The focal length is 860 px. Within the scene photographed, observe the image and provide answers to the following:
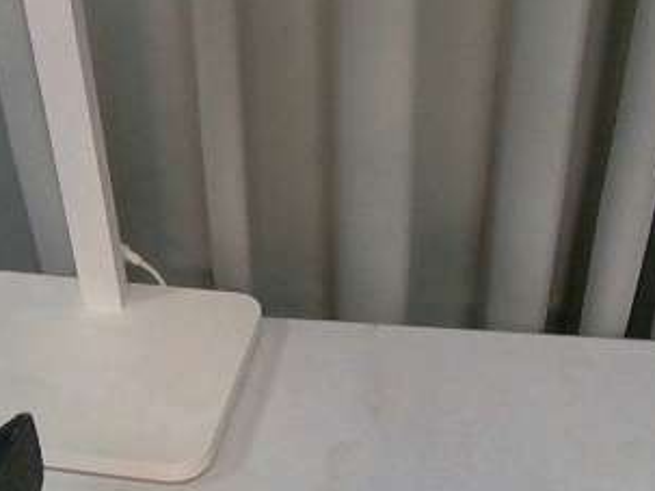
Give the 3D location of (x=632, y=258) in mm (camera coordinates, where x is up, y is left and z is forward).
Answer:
(-8, -197, 561)

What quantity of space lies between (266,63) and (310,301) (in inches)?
7.43

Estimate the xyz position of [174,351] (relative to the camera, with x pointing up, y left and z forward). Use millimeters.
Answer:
(-67, 97, 539)

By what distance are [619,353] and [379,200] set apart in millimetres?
187

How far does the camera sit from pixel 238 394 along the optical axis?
527mm

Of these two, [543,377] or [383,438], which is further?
[543,377]

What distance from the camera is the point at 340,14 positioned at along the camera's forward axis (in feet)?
1.74

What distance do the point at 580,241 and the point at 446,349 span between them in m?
0.12

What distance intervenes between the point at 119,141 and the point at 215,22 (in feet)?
0.42

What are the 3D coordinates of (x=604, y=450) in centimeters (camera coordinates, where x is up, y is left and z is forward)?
(-11.5, -15.5, 48.6)

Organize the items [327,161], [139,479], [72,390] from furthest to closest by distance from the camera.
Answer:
[327,161] > [72,390] > [139,479]

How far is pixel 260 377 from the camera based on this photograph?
0.54 metres

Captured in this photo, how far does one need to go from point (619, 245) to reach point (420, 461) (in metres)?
0.20

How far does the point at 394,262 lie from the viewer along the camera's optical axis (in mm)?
602

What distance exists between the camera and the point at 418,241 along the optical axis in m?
0.62

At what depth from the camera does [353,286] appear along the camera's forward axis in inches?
24.35

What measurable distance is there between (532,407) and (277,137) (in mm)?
243

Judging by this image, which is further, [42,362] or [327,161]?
[327,161]

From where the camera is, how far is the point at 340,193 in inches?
23.21

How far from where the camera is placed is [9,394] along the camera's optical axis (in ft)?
1.64

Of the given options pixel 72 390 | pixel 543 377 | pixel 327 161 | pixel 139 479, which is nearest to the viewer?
pixel 139 479

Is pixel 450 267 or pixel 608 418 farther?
pixel 450 267

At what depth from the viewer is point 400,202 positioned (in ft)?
1.89
